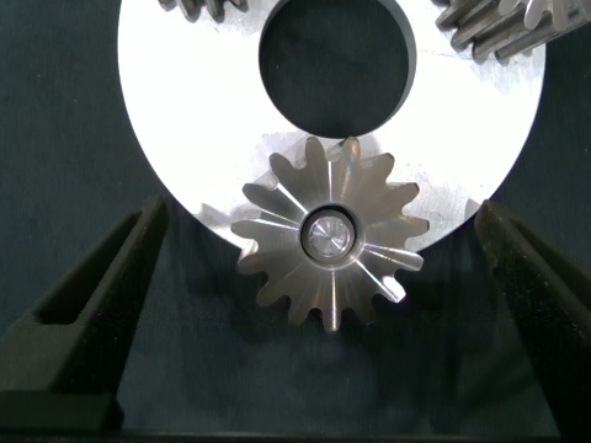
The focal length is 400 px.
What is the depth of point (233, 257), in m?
0.141
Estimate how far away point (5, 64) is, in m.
0.130
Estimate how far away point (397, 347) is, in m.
0.149
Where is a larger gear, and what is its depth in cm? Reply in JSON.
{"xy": [331, 229], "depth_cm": 10.5}
